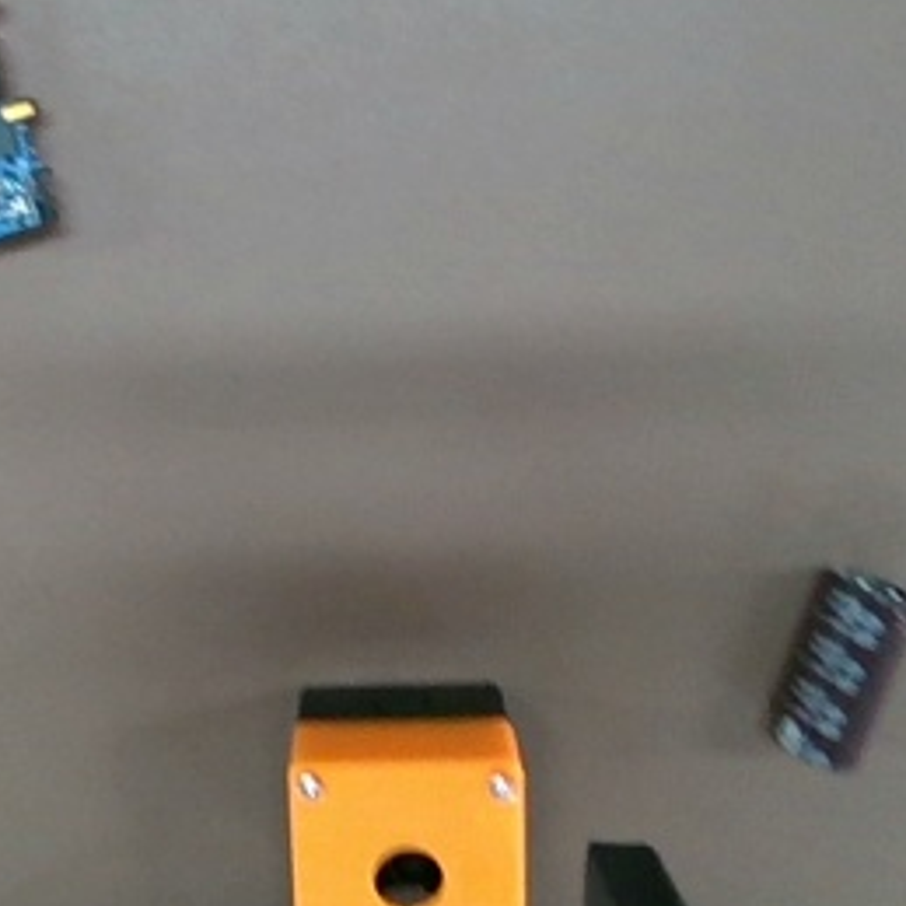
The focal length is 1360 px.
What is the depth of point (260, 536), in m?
0.47
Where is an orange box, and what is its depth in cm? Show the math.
Position in the image: (407, 788)
Opposite edges: (292, 839), (522, 839)
Size in the image = 522 − 292 = 230 px
Real size ≈ 7.2 cm
Depth = focal length × real size ÷ size in the image = 1360 × 7.2 ÷ 230 = 42.6 cm
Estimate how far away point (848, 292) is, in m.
0.44
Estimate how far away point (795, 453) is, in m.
0.45
